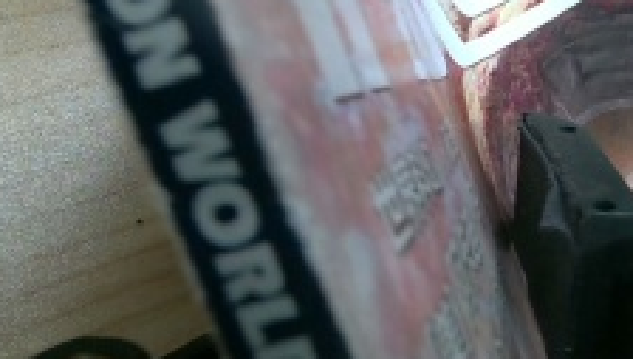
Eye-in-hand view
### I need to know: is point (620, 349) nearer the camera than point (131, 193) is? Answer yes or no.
Yes

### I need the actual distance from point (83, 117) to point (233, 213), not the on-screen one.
8.1 cm

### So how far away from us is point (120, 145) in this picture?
10.8 cm

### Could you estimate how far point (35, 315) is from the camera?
9.6 cm

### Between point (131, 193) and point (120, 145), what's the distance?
0.9 cm

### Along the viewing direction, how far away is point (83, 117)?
10.8 cm

